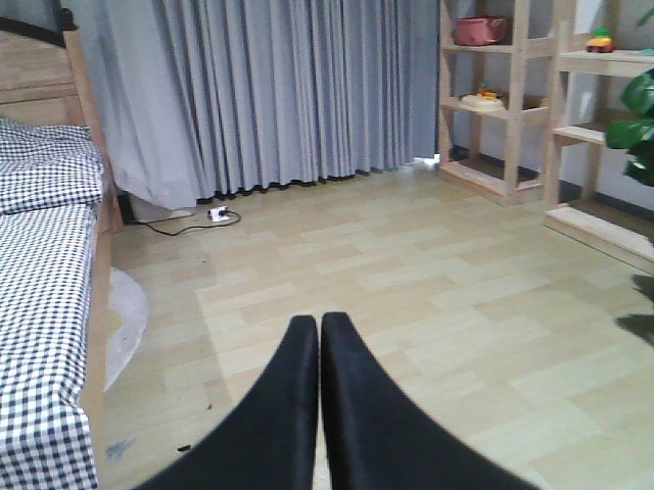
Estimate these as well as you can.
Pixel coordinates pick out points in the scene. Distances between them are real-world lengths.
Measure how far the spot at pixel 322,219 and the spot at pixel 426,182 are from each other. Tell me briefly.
Approximately 0.84 meters.
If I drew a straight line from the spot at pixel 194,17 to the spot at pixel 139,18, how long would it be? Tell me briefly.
The distance is about 0.30 meters.
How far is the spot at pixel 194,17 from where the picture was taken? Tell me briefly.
2.72 meters or so.
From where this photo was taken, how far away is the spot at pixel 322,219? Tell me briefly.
Approximately 2.71 meters.
